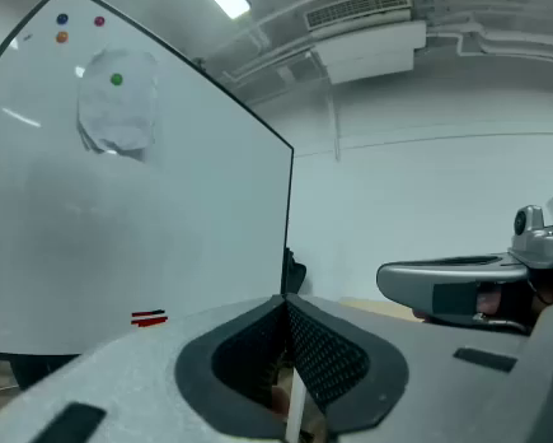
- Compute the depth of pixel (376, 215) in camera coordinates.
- Close to 1.57 meters.
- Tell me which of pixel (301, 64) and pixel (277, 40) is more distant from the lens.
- Pixel (301, 64), by depth.
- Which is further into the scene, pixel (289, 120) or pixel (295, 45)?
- Pixel (289, 120) is farther.
